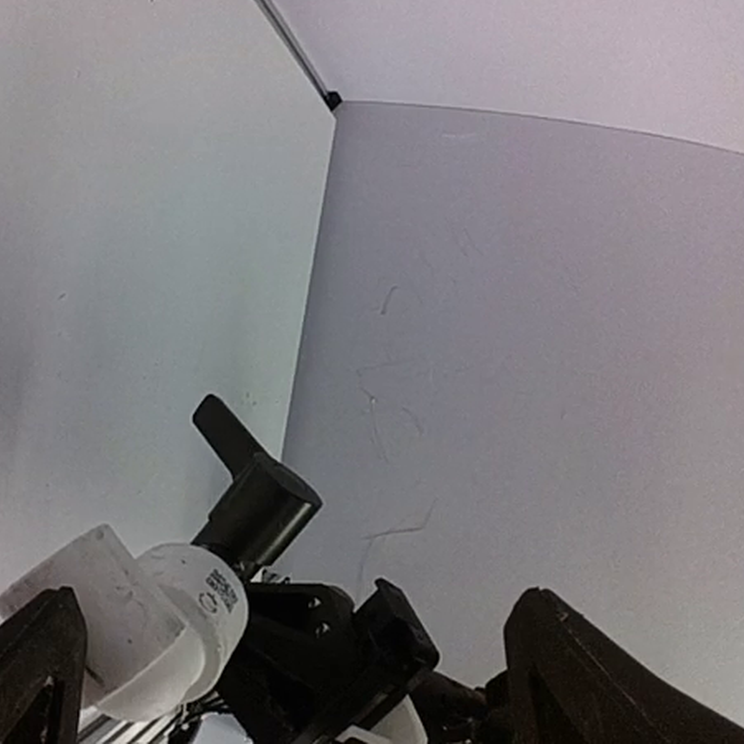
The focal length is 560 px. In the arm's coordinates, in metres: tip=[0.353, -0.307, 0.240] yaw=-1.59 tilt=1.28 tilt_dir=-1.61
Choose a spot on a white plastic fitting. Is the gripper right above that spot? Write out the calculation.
White plastic fitting: pixel (164, 612)
Where the gripper would land: (122, 569)
Error right in the picture: about -0.006 m, after correcting for the viewing angle (in raw pixels, the point is right of the landing spot)
Error up in the picture: about 0.000 m
Picture right, in the arm's axes = (cos(yaw), sin(yaw)) = (cos(-1.59), sin(-1.59)) = (-0.019, -1.000)
Picture up, in the arm's axes = (-sin(yaw), cos(yaw)) = (1.000, -0.019)
Move = error right * picture right + error up * picture up = -0.006 * (-0.019, -1.000) + 0.000 * (1.000, -0.019) = (0.000, 0.006) m
Target = tip + move = (0.353, -0.307) + (0.000, 0.006) = (0.353, -0.301) m
Length of the move = sqrt(0.000^2 + 0.006^2) = 0.006 m
Lined up (within 0.02 m)? 0.006 < 0.02, so yes
